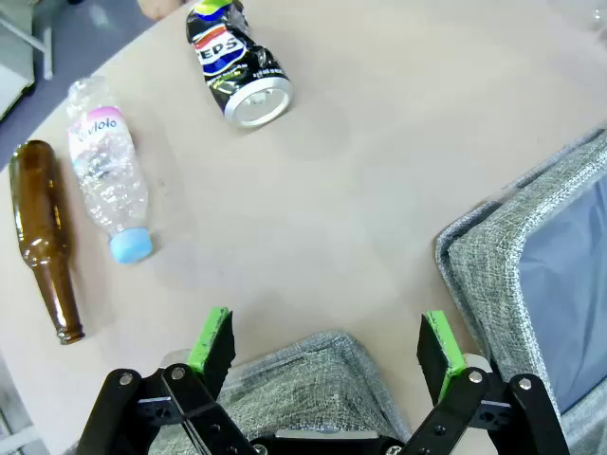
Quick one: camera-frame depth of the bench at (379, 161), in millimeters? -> approx. 244 millimeters
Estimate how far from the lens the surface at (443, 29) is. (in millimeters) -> approx. 245 millimeters
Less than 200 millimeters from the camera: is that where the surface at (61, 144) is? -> no
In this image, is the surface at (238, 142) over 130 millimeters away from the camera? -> yes
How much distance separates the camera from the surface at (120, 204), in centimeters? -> approx. 24.6 centimeters
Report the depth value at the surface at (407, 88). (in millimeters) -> approx. 246 millimeters
